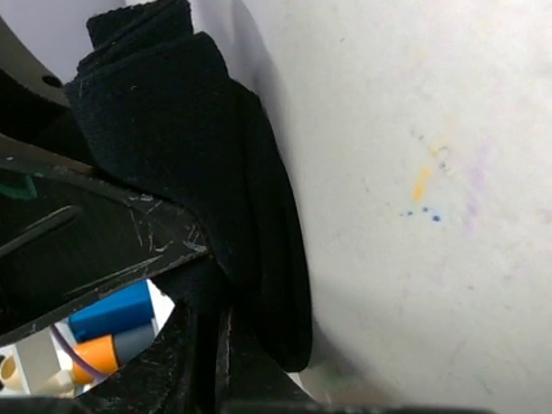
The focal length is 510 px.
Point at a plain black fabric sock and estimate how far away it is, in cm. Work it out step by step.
Location: (172, 128)
Edge pixels: (116, 10), (296, 369)
Size in the image = √((296 − 116)² + (369 − 10)²) = 402 px
Real size ≈ 9.7 cm
Distance = focal length × real size / size in the image = 510 × 9.7 / 402 = 12.3 cm
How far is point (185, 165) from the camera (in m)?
0.114
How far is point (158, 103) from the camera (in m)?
0.111
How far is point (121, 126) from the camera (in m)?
0.112
